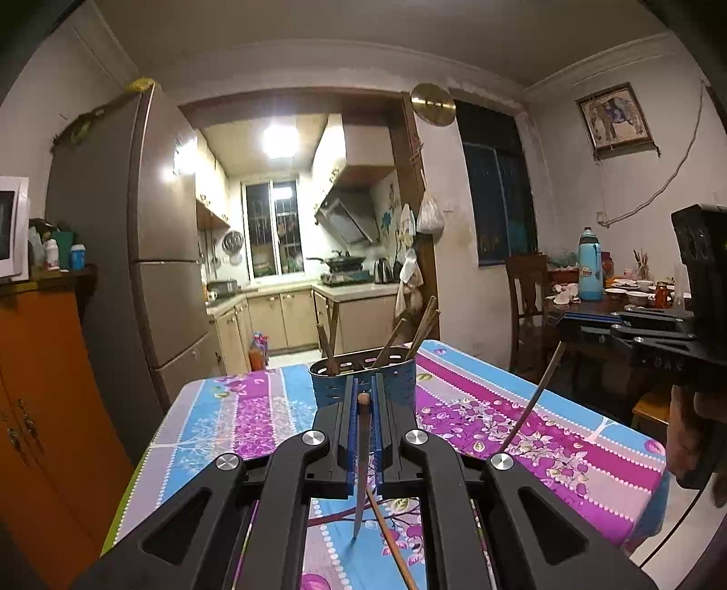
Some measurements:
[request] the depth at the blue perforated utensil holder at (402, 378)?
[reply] In this image, the depth of the blue perforated utensil holder at (402, 378) is roughly 37.2 centimetres.
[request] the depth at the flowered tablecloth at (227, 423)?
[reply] In this image, the depth of the flowered tablecloth at (227, 423) is roughly 47.5 centimetres.
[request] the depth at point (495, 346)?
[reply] In this image, the depth of point (495, 346) is roughly 192.1 centimetres.
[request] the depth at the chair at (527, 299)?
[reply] In this image, the depth of the chair at (527, 299) is roughly 186.9 centimetres.
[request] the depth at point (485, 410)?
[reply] In this image, the depth of point (485, 410) is roughly 44.6 centimetres.
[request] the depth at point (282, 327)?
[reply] In this image, the depth of point (282, 327) is roughly 319.3 centimetres.
